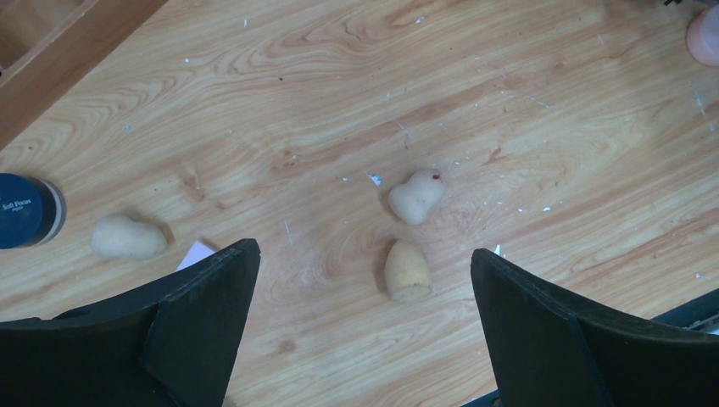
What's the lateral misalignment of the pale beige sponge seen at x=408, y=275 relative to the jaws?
right 3.4 centimeters
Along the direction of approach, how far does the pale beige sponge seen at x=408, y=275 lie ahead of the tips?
~6.9 centimeters
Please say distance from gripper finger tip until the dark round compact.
~31.4 centimeters
